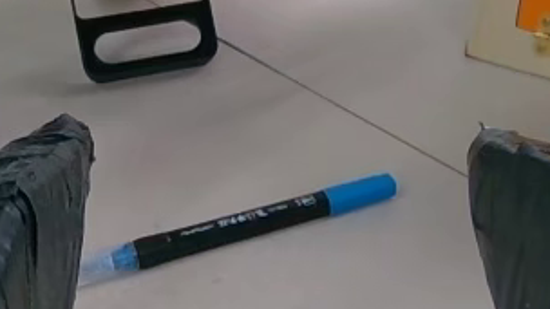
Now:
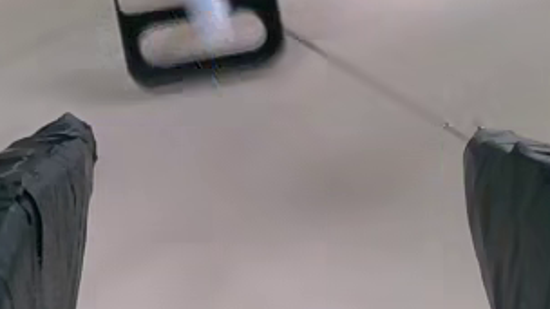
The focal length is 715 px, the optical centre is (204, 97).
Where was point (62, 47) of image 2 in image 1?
[24, 51]
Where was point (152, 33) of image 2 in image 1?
[104, 35]
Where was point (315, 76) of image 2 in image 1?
[244, 74]
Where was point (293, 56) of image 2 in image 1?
[224, 58]
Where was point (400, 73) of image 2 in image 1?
[314, 70]
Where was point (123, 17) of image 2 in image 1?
[80, 20]
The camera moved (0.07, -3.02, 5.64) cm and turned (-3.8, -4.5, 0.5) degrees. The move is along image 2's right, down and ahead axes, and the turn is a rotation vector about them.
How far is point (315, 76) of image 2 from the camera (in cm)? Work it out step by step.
Match in image 1: (244, 74)
Lens distortion: small
Without the rotation = (244, 74) rotated by (3.8, 4.5, -0.5) degrees = (301, 25)
Parallax in y = 25 - 76 = -51 px
Pixels from centre = 25 - 97 = -72 px
Depth = (focal length * move down - pixels from centre * move ahead) / parallax = (715 * (-3.02) - (-72) * 5.64) / (-51) = (-2159.3 - (-406.08)) / (-51) = -1753.22 / (-51) = 34.4 cm
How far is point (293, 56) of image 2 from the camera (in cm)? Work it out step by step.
Match in image 1: (224, 58)
Lens distortion: small
Without the rotation = (224, 58) rotated by (3.8, 4.5, -0.5) degrees = (280, 9)
Parallax in y = 9 - 56 = -47 px
Pixels from centre = 9 - 97 = -88 px
Depth = (focal length * move down - pixels from centre * move ahead) / parallax = (715 * (-3.02) - (-88) * 5.64) / (-47) = (-2159.3 - (-496.32)) / (-47) = -1662.98 / (-47) = 35.4 cm
